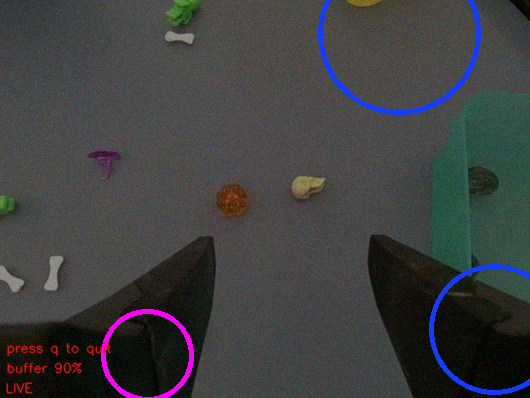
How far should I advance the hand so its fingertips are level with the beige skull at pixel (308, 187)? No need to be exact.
Approximately 143 millimeters.
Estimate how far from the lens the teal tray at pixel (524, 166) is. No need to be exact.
Approximately 253 millimeters.
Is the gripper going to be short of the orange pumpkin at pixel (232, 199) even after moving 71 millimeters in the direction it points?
Yes.
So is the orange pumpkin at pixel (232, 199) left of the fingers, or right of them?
Left.
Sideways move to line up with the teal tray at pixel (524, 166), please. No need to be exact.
Right by 178 millimeters.
